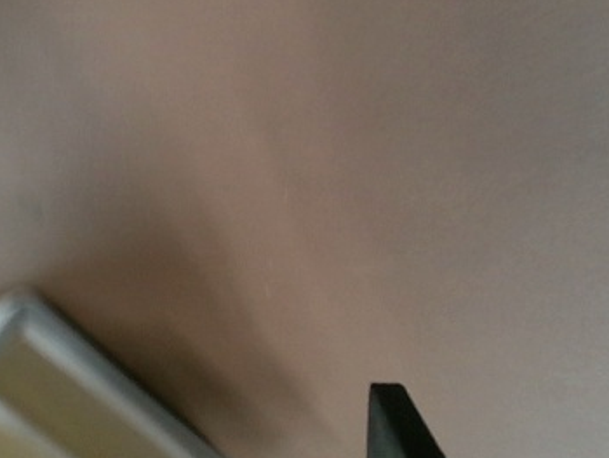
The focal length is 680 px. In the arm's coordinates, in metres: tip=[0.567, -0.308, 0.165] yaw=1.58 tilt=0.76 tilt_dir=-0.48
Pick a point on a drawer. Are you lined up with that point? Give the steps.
Drawer: at (110, 410)
Going straight down, the gripper lands at: (352, 55)
Error right in the image ≈ -0.153 m
Error up in the image ≈ -0.376 m
Image right, in the arm's axes = (cos(yaw), sin(yaw)) = (cos(1.58), sin(1.58)) = (-0.009, 1.000)
Image up, in the arm's axes = (-sin(yaw), cos(yaw)) = (-1.000, -0.009)
Move = error right × image right + error up × image up = -0.153 × (-0.009, 1.000) + (-0.376) × (-1.000, -0.009) = (0.377, -0.150) m
Target = tip + move = (0.567, -0.308) + (0.377, -0.150) = (0.944, -0.458) m
Length of the move = √(0.377² + (-0.150)²) = 0.406 m
Lined up (within 0.02 m)? 0.406 ≥ 0.02, so no
